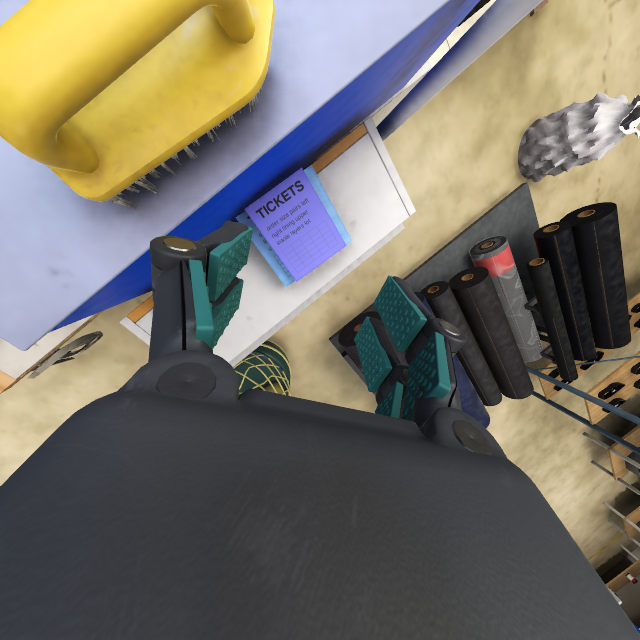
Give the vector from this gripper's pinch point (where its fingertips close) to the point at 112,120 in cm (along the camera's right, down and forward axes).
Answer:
(-11.3, -10.3, 0.1)

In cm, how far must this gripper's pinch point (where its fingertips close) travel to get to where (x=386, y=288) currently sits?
4.4

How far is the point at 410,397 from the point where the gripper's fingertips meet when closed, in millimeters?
73

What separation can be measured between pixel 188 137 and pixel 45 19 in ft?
0.200

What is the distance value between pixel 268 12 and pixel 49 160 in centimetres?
14.3

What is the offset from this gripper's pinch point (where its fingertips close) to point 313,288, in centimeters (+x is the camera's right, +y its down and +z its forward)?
(-0.6, -4.5, 27.1)

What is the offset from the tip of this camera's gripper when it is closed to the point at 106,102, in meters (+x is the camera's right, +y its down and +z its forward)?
(-0.114, -0.111, -0.001)

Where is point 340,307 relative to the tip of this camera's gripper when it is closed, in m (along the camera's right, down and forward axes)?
(0.167, -0.088, 1.674)

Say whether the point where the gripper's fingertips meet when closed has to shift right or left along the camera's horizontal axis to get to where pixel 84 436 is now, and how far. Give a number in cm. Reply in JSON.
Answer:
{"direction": "left", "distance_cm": 2.1}

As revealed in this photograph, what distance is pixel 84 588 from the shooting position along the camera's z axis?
18 mm

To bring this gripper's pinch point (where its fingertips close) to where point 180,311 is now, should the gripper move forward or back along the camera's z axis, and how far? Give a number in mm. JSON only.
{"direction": "back", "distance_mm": 76}

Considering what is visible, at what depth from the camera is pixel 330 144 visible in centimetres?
38.8

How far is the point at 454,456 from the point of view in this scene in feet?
0.134

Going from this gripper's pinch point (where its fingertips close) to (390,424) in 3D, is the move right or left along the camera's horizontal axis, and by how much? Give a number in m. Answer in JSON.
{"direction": "right", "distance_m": 0.020}

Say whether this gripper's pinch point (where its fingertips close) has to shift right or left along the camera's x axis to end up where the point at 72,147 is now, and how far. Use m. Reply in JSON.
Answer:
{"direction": "left", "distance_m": 0.123}

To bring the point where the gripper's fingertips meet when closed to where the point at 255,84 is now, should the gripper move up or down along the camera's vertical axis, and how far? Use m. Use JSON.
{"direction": "up", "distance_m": 0.134}

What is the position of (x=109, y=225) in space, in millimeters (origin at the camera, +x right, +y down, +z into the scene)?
(-159, -71, 173)

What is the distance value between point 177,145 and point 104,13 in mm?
56

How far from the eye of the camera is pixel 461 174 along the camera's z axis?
1.694m

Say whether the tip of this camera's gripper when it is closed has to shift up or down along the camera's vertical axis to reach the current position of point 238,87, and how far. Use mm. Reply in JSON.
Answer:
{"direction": "up", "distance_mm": 130}
